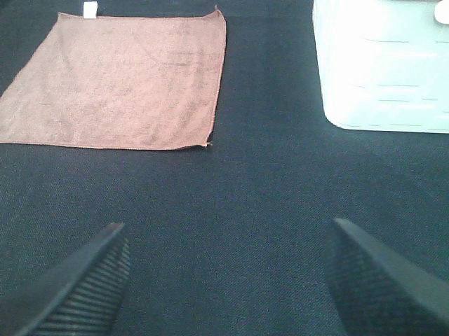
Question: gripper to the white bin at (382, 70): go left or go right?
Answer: Right

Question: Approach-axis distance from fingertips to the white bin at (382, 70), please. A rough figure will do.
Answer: 30 centimeters

